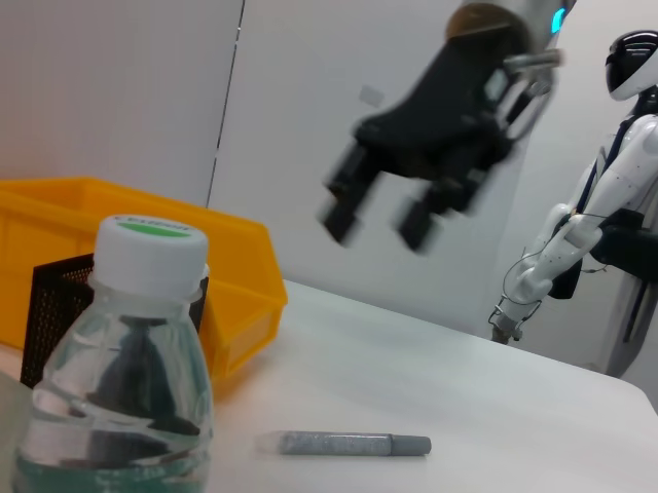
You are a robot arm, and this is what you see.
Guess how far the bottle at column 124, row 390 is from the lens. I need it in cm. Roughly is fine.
18 centimeters
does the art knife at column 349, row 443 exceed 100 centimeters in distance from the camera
No
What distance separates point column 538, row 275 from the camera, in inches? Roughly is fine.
72 inches
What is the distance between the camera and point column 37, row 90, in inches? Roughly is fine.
21 inches
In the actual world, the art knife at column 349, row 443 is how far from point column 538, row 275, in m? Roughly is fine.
1.54 meters
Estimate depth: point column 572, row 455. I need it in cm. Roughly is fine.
51 centimeters
